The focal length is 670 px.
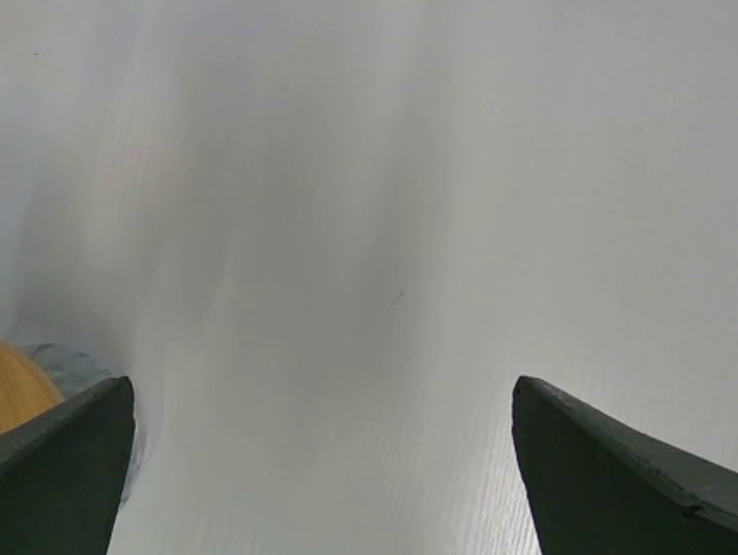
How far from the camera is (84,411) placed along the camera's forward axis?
117 millimetres

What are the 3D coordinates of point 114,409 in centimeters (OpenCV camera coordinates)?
(-5.1, 2.7, 13.1)

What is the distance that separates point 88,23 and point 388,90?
18.6cm

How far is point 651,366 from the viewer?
13.42 inches

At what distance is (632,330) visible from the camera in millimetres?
344

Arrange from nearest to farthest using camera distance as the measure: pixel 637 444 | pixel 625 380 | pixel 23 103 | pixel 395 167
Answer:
pixel 637 444 → pixel 625 380 → pixel 395 167 → pixel 23 103

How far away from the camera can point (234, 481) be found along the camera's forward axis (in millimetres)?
352

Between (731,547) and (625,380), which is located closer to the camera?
(731,547)

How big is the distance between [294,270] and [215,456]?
4.30 inches

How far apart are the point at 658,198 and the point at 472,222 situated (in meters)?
0.093

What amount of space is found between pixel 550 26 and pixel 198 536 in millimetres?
332

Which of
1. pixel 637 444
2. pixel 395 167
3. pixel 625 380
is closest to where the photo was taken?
pixel 637 444

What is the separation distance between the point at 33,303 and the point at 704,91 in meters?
0.382

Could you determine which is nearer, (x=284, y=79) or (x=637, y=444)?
(x=637, y=444)

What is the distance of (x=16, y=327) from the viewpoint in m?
0.374

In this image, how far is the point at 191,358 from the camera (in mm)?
363

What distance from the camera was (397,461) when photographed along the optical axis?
0.346 m

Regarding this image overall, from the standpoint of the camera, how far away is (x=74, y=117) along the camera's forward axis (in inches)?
15.32

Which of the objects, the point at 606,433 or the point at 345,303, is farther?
the point at 345,303

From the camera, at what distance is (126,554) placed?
351 millimetres

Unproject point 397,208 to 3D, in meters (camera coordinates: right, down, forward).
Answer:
(0.015, -0.036, 0.364)

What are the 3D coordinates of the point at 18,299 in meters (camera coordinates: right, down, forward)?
(-0.204, 0.013, 0.377)

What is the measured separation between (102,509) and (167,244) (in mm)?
265
